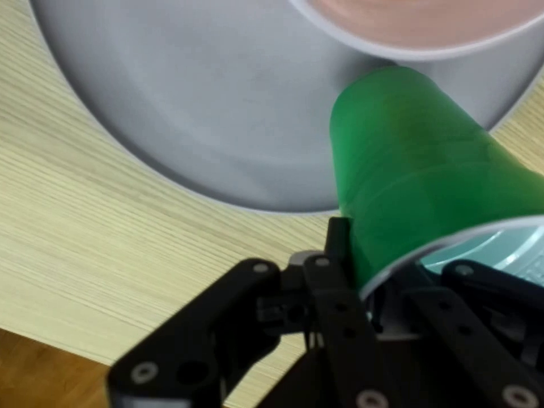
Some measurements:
what depth is the round grey plate at (220, 107) at
Answer in millimeters. A rough figure will do.
Answer: about 249 mm
Who's closer to the camera, the tapered green plastic cup at (429, 159) or the surface at (170, 357)?
Answer: the surface at (170, 357)
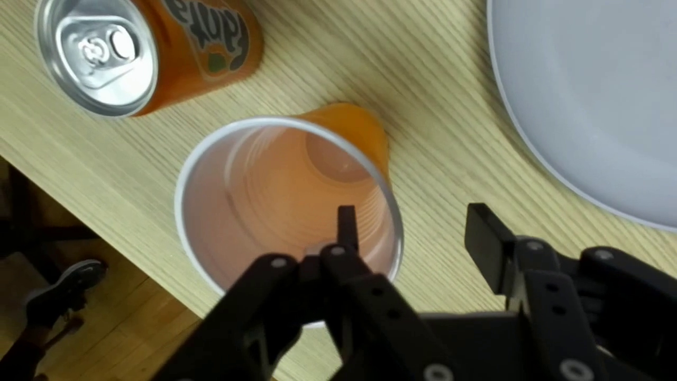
what depth is the Fanta can at (159, 59) at
Answer in millimeters. A rough figure will do.
Answer: about 150 mm
